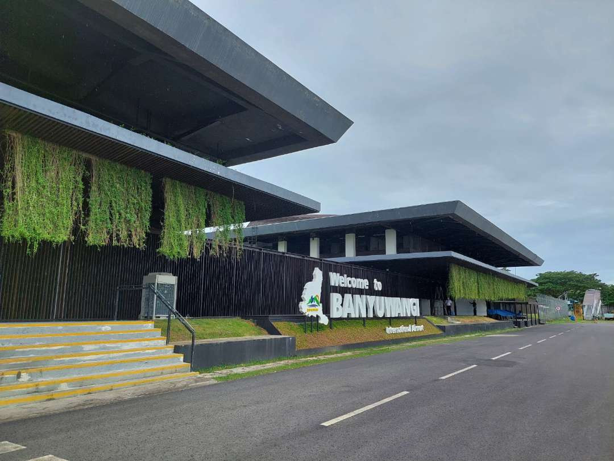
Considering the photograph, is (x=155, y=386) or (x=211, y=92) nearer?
(x=155, y=386)

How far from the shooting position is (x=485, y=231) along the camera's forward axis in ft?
113

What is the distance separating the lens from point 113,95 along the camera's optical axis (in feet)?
46.2

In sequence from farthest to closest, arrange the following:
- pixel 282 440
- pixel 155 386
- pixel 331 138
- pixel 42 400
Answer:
1. pixel 331 138
2. pixel 155 386
3. pixel 42 400
4. pixel 282 440

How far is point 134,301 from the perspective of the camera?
50.9 ft

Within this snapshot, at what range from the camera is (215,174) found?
12648 millimetres

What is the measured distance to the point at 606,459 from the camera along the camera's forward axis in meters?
4.80

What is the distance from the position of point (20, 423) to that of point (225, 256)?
11.0 metres

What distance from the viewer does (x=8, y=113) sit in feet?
28.1

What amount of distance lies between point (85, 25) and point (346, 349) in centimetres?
1593

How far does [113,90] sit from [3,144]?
4.63 metres

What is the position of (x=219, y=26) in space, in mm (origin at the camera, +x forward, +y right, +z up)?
(11469, -2494, 5825)

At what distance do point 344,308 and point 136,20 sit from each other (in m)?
16.2

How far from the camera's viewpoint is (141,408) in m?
7.11

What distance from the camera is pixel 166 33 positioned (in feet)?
34.0

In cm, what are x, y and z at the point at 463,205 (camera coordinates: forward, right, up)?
(2861, 1117, 176)

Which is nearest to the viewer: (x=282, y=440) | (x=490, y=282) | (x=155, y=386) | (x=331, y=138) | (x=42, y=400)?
(x=282, y=440)

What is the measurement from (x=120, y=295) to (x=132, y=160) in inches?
239

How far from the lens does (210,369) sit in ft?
37.8

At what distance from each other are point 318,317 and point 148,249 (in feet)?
28.6

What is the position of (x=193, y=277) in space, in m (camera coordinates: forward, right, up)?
(16.08, -4.57, -1.88)

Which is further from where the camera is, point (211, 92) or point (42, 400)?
point (211, 92)

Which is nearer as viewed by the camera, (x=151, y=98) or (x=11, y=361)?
(x=11, y=361)
